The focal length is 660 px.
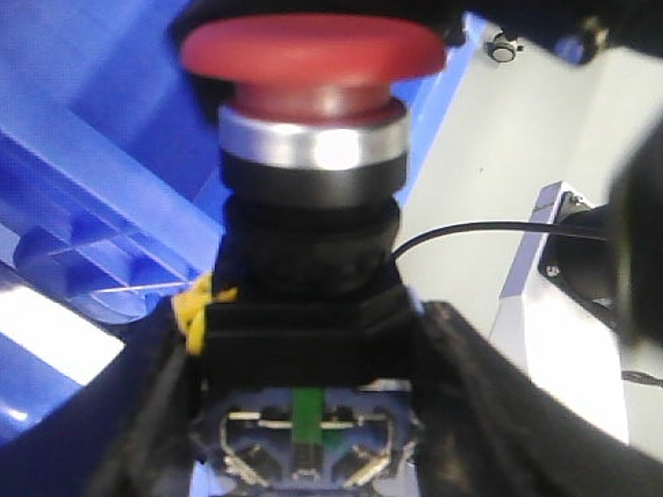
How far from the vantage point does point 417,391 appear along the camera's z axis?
0.108 metres

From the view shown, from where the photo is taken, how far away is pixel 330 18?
0.103 metres

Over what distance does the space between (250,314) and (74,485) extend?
0.043 m

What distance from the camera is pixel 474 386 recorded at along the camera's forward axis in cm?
8.9

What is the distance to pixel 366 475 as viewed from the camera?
0.112 m

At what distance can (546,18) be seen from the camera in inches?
5.02

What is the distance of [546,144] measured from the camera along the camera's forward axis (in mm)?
1758

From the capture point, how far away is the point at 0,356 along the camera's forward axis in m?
0.155

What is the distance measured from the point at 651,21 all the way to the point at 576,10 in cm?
1.3

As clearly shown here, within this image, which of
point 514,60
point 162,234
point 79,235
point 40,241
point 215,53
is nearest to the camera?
point 215,53

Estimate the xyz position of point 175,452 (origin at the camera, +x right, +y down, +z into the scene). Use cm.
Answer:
(-2.3, 3.0, 10.0)

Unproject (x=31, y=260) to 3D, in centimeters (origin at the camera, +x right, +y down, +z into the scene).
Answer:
(-13.2, 0.5, 29.0)

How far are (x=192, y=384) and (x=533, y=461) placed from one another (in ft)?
0.183

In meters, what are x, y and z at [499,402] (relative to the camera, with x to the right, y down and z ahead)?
(0.021, 0.019, 0.085)

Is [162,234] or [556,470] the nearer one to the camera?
[556,470]

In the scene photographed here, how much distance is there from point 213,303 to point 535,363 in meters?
0.442

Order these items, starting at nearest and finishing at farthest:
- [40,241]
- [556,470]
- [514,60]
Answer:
[556,470]
[40,241]
[514,60]

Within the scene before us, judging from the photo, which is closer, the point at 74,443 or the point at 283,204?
the point at 74,443

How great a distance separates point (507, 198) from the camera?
65.21 inches

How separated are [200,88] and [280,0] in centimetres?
2.2

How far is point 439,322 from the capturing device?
0.350 feet

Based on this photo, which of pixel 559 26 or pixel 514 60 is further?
pixel 514 60

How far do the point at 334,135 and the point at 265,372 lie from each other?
39 mm
